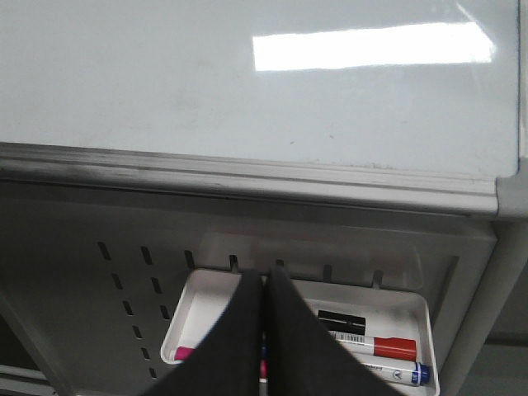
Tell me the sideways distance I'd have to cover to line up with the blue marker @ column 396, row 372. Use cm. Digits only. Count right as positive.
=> +9.5
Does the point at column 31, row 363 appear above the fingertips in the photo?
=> No
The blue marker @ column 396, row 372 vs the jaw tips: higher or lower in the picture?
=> Lower
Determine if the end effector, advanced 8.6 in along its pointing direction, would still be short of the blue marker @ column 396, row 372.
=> No
